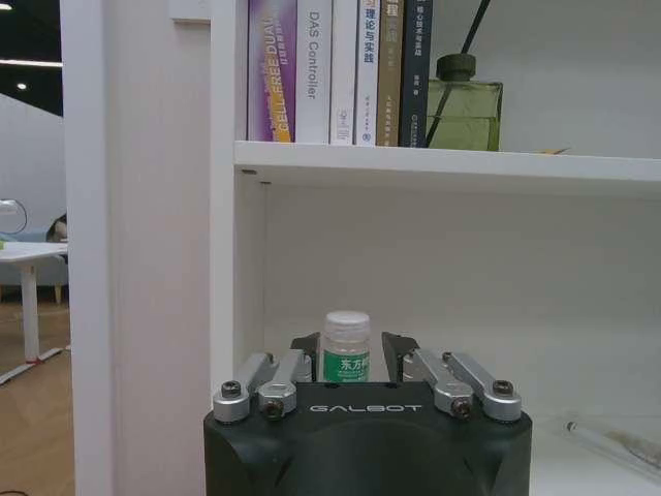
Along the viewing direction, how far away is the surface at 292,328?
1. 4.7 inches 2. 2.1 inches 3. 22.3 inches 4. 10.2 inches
3.
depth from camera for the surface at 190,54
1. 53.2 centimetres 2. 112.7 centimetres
1.
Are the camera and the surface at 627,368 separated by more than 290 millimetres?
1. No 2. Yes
2.
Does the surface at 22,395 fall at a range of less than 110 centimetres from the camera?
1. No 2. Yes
1.
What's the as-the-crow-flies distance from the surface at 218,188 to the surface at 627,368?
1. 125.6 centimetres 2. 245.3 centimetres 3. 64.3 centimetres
3.
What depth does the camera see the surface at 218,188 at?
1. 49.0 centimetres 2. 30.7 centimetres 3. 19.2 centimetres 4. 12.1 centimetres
2.
